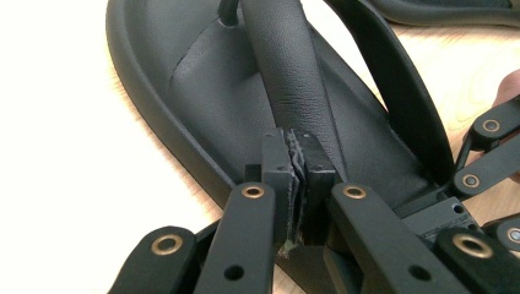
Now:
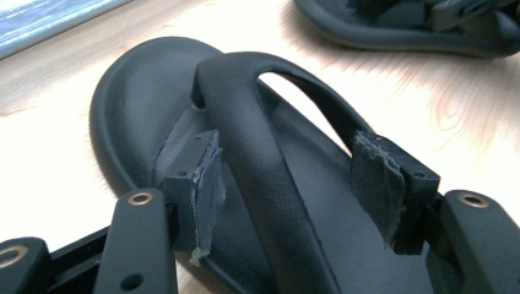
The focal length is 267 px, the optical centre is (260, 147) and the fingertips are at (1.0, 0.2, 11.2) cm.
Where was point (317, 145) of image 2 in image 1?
[348, 85]
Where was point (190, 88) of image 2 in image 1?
[218, 3]
